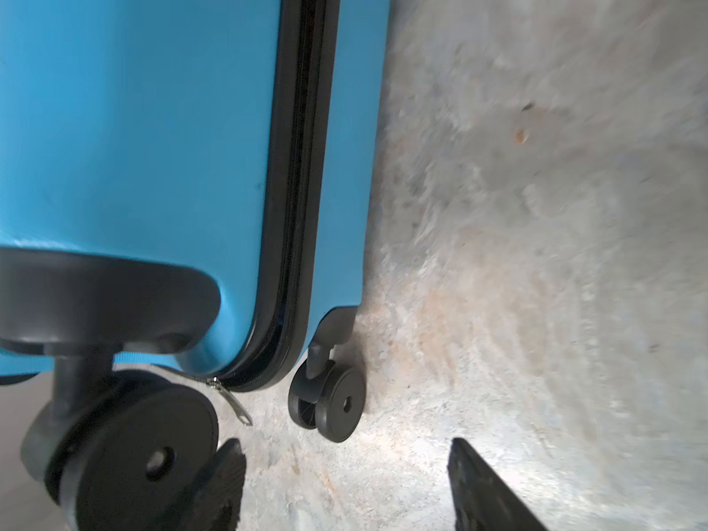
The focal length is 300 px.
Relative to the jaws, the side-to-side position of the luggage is 3 in to the left.
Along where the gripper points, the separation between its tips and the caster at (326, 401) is 4 in.
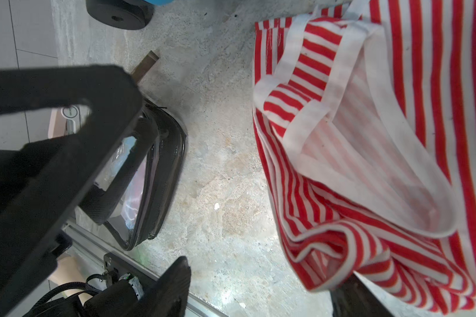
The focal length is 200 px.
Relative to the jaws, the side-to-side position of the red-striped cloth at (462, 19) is 5 in to the right.
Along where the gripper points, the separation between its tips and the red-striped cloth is 3 in.
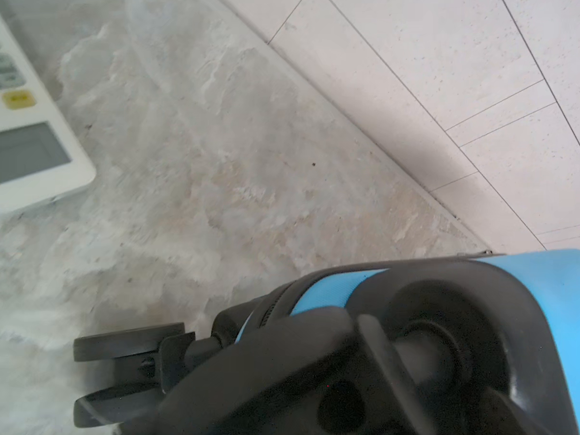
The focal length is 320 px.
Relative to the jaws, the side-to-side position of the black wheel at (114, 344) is 5 in to the left.
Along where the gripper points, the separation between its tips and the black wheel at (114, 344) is 3 in.
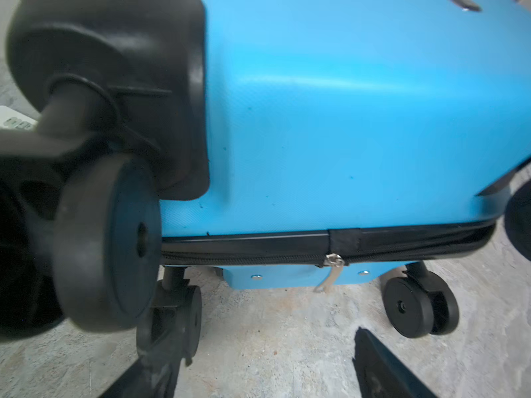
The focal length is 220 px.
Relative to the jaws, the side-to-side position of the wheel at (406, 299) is 6 in to the right.
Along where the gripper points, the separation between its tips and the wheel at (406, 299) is 4 in.
